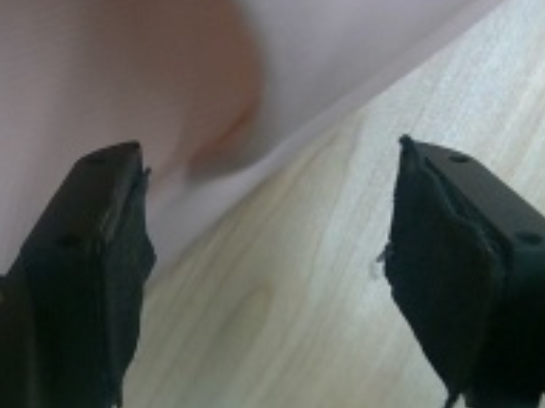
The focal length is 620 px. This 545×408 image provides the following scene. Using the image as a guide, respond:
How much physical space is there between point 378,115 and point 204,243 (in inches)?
2.17

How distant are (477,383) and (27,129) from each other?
4.67 inches

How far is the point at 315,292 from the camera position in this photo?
164 millimetres

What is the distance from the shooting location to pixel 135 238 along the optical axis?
0.095 meters

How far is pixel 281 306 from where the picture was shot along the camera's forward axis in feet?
0.537

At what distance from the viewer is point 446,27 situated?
0.155 meters

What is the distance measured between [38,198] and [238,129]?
54 mm

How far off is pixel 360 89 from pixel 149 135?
5.4 centimetres

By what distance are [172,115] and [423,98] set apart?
63 millimetres

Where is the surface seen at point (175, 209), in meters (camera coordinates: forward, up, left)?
(0.156, -0.001, 0.025)

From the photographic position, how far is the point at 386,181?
0.526 ft

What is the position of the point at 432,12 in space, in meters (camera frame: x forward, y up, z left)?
(0.149, 0.045, -0.038)

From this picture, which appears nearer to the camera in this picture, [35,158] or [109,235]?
[109,235]

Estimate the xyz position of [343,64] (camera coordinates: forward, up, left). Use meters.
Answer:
(0.149, 0.033, -0.017)

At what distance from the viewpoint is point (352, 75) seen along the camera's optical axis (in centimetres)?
15.1

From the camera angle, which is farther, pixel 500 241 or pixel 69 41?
pixel 69 41

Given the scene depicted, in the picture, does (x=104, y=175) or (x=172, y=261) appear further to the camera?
(x=172, y=261)

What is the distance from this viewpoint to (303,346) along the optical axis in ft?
0.544

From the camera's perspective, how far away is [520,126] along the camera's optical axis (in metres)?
0.160

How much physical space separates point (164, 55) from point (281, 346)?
0.266 ft

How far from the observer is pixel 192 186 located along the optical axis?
155 mm
